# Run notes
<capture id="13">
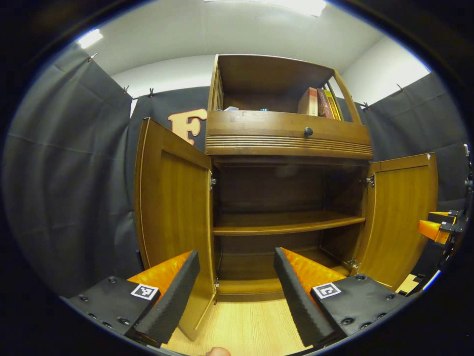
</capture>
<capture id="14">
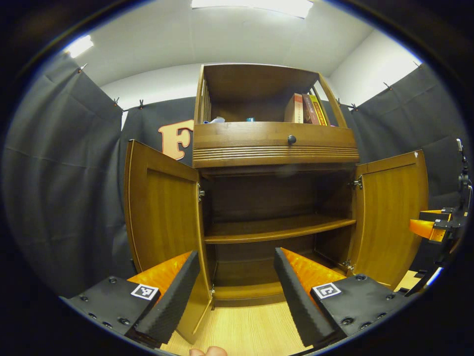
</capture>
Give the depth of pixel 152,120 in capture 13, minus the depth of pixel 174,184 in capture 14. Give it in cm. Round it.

-14 cm

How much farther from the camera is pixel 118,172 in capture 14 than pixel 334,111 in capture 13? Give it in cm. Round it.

25 cm

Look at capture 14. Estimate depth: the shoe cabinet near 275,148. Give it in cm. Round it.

~44 cm

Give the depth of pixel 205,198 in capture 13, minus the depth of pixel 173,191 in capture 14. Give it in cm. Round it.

12 cm

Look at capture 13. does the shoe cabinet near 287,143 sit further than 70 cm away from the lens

No

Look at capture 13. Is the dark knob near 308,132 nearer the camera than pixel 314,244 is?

Yes

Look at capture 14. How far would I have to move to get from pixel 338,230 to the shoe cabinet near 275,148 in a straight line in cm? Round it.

~51 cm

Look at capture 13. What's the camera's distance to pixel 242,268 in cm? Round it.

~62 cm

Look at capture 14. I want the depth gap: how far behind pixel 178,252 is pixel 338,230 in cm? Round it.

~29 cm

